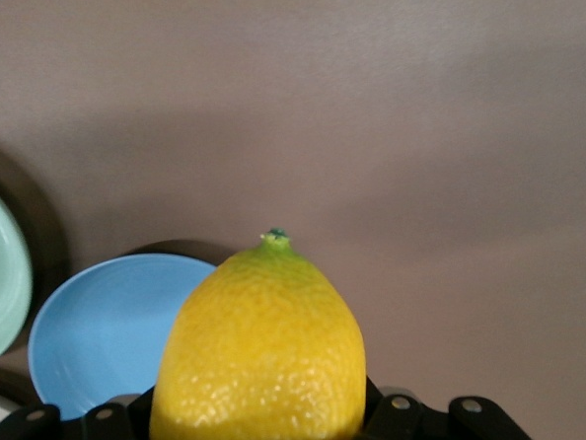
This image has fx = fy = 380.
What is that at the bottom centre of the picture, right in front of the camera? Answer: It is a yellow lemon with a greenish tip.
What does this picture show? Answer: It shows a close-up of a lemon at a black gripper, with a blue dish and part of a pale green one on a plain brownish surface.
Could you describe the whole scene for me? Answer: A yellow lemon with a green tip stands close to the camera, between black gripper parts along the bottom edge. Behind it to the left is a round blue dish, with part of a pale green one at the left edge. They all appear against a plain brownish-grey surface with soft shadows.
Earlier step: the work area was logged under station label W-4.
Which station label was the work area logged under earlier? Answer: The work area was logged under station label W-4.
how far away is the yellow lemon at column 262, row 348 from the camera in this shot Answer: The depth is 8.8 cm.
